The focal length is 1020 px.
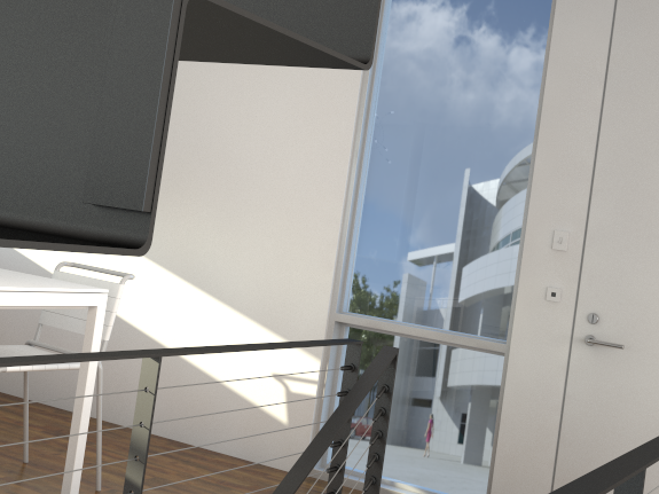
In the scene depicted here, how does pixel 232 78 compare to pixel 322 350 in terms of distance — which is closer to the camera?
pixel 322 350

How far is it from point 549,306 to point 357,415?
3.21ft

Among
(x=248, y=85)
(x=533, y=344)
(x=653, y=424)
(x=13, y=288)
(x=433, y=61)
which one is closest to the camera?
(x=13, y=288)

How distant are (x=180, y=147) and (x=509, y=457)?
2026 millimetres

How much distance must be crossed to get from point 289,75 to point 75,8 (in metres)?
3.77

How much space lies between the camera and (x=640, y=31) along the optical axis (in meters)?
3.64

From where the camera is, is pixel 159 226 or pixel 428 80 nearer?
pixel 428 80

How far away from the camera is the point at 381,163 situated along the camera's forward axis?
4226 millimetres

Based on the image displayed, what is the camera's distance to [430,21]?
4.15m

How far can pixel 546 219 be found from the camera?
3791 mm

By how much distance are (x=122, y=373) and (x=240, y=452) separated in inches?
28.8

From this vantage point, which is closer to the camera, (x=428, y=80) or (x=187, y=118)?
(x=428, y=80)

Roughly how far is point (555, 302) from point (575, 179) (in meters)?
0.46

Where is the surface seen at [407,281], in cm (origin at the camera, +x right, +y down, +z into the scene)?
(32, 14, 414)

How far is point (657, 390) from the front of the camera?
3556 millimetres

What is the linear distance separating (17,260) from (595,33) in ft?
9.94

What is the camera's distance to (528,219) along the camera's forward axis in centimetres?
382

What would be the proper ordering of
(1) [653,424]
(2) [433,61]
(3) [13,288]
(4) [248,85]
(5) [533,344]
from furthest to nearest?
(4) [248,85]
(2) [433,61]
(5) [533,344]
(1) [653,424]
(3) [13,288]

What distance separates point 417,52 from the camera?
4169 mm

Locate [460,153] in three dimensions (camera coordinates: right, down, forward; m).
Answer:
(0.52, -0.38, 4.05)

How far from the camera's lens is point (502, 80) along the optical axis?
3978mm

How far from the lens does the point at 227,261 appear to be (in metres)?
4.50

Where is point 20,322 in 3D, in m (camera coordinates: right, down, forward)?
(-1.53, 0.37, 5.10)
